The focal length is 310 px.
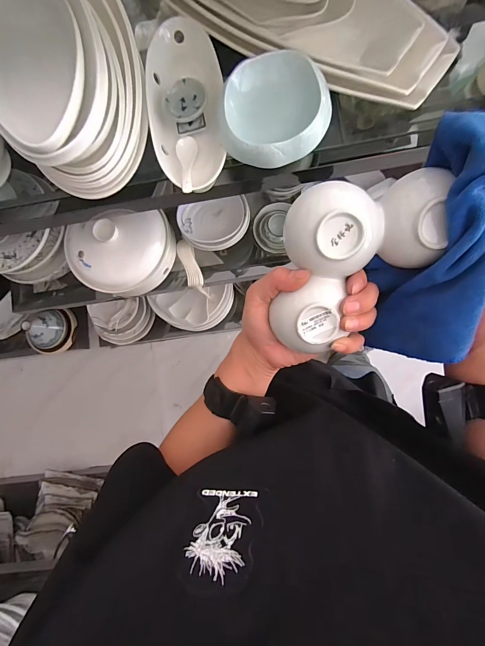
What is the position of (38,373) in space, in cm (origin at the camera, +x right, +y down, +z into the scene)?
(-105.5, 26.1, 159.6)

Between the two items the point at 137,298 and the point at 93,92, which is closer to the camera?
the point at 93,92

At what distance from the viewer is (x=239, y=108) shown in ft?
1.665

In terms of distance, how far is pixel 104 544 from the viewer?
0.670 ft

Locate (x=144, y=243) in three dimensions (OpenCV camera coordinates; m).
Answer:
(-0.266, -0.216, 0.833)

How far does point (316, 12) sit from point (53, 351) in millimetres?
1538

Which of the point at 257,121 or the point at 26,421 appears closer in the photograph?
the point at 257,121

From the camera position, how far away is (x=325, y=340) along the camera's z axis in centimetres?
28.4

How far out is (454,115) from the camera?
216mm

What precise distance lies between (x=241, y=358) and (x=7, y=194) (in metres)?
0.778

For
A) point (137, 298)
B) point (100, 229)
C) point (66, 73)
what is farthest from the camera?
point (137, 298)

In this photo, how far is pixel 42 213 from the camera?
73.1 cm

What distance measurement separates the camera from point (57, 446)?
1.584 metres

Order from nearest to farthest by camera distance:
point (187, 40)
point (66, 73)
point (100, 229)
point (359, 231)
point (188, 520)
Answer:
1. point (188, 520)
2. point (359, 231)
3. point (66, 73)
4. point (187, 40)
5. point (100, 229)

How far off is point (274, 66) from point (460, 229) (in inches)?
17.49

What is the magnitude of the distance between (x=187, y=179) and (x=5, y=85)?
0.932 feet

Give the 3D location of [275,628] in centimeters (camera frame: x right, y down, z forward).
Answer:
(1.8, 17.0, 17.1)

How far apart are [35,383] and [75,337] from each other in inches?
15.21

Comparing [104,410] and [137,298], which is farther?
[104,410]

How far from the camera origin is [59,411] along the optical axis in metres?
1.591

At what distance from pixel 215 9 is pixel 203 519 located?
2.640ft

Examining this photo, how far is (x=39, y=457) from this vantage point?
1.592 m

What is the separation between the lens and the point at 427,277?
0.265 m
